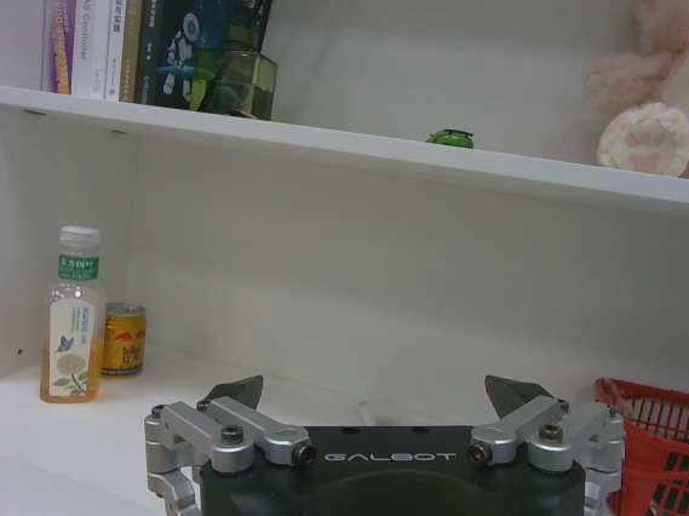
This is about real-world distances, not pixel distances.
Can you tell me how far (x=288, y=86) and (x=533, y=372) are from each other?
521 mm

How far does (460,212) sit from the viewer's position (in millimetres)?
635

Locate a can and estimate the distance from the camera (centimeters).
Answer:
(122, 337), 62.2 centimeters

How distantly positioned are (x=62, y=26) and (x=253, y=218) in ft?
1.059

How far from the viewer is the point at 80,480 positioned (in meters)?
0.425

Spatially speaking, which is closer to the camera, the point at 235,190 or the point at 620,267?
the point at 620,267

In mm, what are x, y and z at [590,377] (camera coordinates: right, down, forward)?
(323, 157, 612)

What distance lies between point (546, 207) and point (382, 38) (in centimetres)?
31.2

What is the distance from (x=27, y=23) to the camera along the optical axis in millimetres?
547

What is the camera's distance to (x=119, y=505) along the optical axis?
0.391 m

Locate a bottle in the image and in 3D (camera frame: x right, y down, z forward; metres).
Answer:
[72,319], at (-0.308, 0.069, 0.535)

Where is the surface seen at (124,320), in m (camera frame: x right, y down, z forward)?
(-0.289, 0.082, 0.622)

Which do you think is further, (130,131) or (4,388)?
(130,131)

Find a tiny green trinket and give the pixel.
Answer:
[452, 137]

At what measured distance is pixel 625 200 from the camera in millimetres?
429

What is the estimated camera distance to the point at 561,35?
0.586 metres

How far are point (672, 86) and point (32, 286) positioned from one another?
76.6 cm

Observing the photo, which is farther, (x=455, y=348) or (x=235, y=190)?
(x=235, y=190)

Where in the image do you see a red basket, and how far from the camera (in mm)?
(670, 464), 436 mm

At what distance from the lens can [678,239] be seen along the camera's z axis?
573mm

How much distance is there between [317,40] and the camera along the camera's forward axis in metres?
0.666
